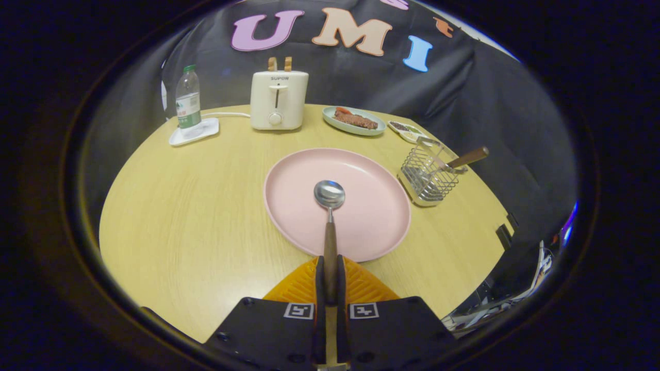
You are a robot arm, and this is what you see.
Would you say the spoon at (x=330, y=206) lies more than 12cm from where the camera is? Yes.
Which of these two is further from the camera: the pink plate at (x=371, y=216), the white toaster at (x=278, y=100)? The white toaster.
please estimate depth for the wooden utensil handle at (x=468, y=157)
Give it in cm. 16.0cm.
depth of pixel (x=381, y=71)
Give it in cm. 58.3cm.
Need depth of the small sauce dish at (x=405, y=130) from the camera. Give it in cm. 54.9cm.
